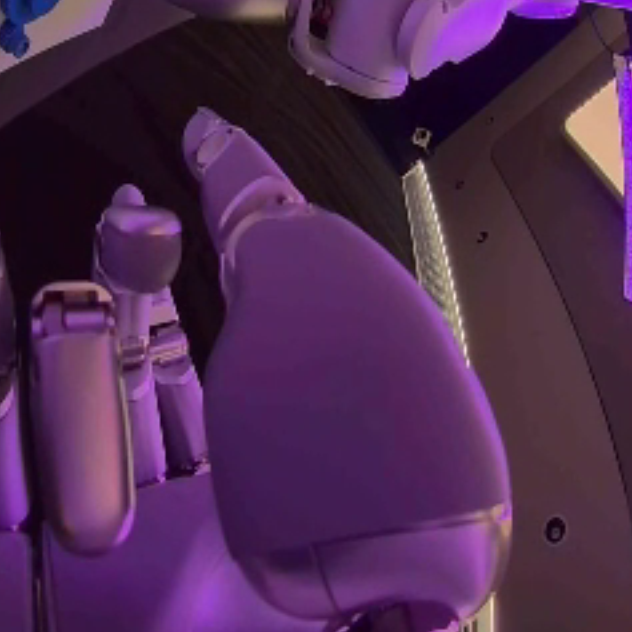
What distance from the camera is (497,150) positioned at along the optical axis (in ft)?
8.135

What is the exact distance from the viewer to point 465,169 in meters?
2.651

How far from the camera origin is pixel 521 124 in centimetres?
240.0

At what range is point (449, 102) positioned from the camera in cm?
296.3

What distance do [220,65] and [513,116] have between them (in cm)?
233.6

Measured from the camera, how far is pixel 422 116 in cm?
305.1

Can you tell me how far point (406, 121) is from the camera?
3087mm

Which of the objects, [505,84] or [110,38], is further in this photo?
[505,84]

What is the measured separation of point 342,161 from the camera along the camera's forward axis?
2243 millimetres

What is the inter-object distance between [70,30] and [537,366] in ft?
6.057

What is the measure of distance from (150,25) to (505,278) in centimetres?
196.2

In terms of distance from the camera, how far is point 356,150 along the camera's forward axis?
8.351 ft

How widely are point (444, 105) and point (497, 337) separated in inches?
78.58

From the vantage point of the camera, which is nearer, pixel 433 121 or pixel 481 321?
pixel 481 321

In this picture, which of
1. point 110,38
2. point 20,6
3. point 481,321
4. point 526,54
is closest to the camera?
point 20,6

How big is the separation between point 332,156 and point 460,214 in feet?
3.256

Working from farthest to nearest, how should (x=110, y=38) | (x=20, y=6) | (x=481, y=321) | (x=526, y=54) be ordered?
(x=526, y=54)
(x=481, y=321)
(x=110, y=38)
(x=20, y=6)

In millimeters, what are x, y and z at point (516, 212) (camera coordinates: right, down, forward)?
(1252, -468, 2060)

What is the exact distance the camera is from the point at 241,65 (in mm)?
1575

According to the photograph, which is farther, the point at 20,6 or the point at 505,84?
the point at 505,84

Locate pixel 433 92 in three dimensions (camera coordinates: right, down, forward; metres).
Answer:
(1.118, -1.544, 2.941)

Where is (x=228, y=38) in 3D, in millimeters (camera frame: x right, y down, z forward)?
(-397, -1116, 1545)

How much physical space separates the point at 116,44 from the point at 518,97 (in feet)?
10.344
